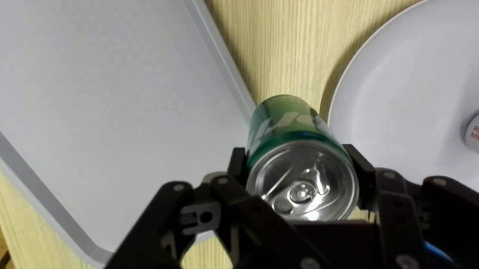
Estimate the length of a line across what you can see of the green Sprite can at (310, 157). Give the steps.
True size ≈ 5.1 cm
Edge pixels: (247, 157), (350, 158)
Size in pixels = √((350 − 247)² + (158 − 157)²) = 103 px
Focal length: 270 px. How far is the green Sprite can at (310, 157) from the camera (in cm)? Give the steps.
Distance = focal length × true size / size in pixels = 270 × 5.1 / 103 = 13.4 cm
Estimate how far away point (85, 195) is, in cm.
35.4
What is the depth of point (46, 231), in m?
0.377
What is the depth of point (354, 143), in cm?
32.7
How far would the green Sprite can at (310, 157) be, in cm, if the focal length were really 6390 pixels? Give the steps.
Distance = focal length × true size / size in pixels = 6390 × 5.1 / 103 = 316.4 cm
